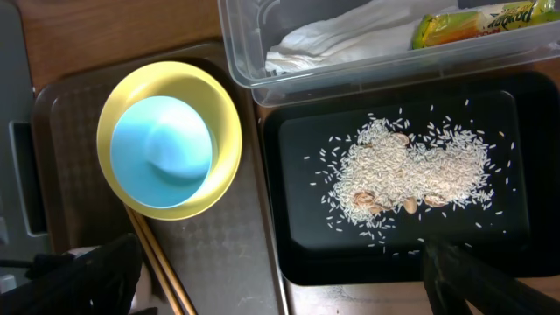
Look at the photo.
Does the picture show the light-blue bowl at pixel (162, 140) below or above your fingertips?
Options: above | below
above
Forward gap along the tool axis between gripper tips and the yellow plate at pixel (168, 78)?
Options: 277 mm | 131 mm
277 mm
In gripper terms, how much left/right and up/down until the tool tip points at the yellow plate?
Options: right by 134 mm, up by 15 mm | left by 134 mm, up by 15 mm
left by 134 mm, up by 15 mm
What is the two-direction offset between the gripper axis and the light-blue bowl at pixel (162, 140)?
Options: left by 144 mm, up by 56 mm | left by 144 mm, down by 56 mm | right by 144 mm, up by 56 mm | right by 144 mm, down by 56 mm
left by 144 mm, down by 56 mm
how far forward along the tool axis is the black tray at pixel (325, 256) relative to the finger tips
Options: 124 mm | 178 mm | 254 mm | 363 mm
178 mm
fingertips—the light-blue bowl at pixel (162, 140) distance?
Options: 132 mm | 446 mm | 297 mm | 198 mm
297 mm
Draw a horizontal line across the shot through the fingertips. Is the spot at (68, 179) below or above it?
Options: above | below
above
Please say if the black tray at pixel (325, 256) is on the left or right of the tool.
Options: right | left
right
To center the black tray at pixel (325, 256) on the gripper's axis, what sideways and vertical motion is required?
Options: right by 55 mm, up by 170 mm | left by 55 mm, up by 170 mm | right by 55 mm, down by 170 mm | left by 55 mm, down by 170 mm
right by 55 mm, down by 170 mm
